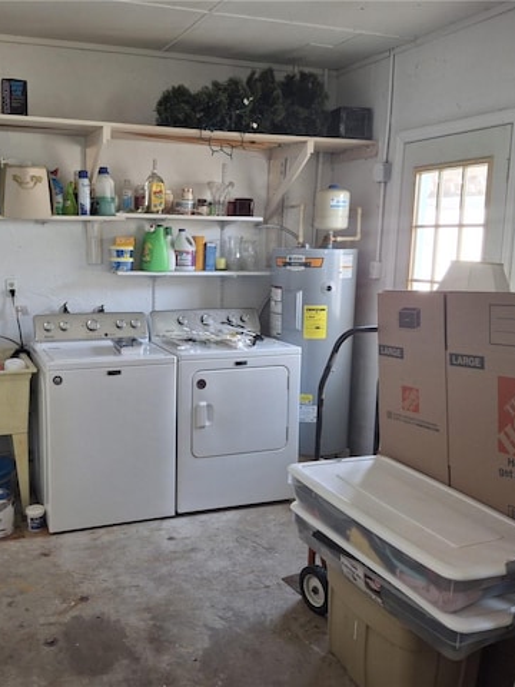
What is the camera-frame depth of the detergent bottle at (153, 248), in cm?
374.4
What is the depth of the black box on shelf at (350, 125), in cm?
383.0
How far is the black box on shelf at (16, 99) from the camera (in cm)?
335.7
